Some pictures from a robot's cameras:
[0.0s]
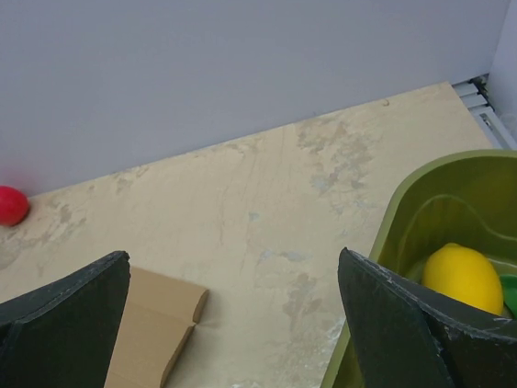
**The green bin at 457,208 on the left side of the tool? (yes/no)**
No.

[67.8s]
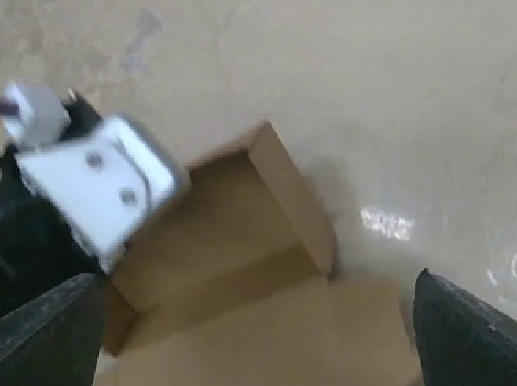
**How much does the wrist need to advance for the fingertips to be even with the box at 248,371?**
87 mm.

